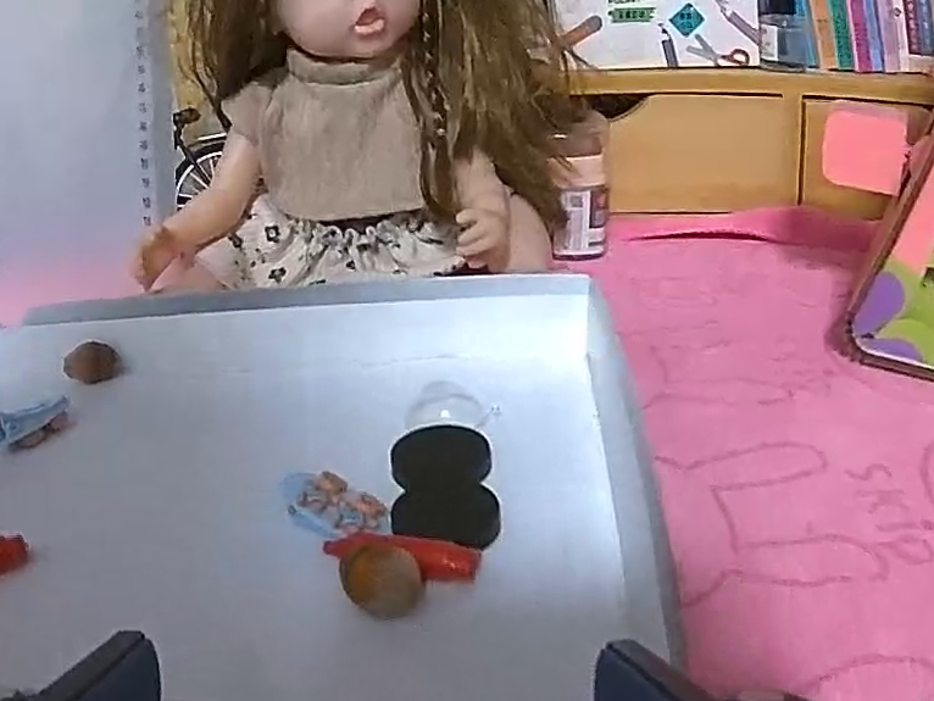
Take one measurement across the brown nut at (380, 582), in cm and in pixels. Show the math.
True size ≈ 2.2 cm
Opposite edges: (342, 582), (423, 582)
Apparent size = 423 - 342 = 81 px
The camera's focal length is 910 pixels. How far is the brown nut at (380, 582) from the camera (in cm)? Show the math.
Depth = focal length * true size / apparent size = 910 * 2.2 / 81 = 24.7 cm
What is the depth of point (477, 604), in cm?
24.5
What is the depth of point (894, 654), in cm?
20.8
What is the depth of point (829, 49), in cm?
44.3
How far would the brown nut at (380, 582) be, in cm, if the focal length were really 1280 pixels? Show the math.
Depth = focal length * true size / apparent size = 1280 * 2.2 / 81 = 34.8 cm
